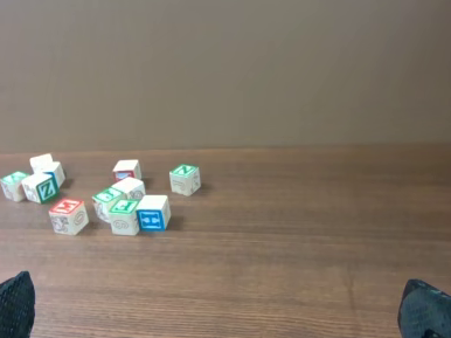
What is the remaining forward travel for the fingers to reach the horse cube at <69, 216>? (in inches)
11.6 inches.

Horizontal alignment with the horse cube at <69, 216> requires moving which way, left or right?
Left.

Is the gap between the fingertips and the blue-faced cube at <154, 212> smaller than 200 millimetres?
No.

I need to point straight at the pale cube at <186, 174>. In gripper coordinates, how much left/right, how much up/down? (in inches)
1.7 inches to the left and 6.1 inches down.

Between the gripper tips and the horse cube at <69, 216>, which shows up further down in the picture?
The gripper tips.

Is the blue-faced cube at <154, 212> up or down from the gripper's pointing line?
Down.

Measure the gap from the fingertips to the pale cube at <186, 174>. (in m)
0.406 metres.

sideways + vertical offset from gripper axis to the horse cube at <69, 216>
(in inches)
6.8 inches to the left and 6.7 inches down.

